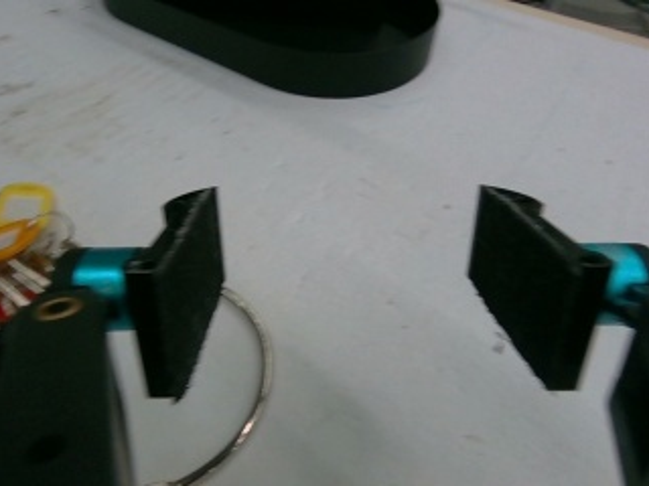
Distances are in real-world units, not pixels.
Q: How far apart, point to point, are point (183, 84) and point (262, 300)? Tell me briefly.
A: Estimated: 0.177 metres.
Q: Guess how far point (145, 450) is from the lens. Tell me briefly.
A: 0.141 metres from the camera.
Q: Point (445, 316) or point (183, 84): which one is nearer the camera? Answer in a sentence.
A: Pretty sure it's point (445, 316).
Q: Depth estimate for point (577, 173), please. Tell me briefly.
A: Close to 0.243 metres.
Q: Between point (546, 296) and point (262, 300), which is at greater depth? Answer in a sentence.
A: Point (262, 300) is the farther one.
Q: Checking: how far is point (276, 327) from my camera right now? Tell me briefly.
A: Somewhere near 0.173 metres.
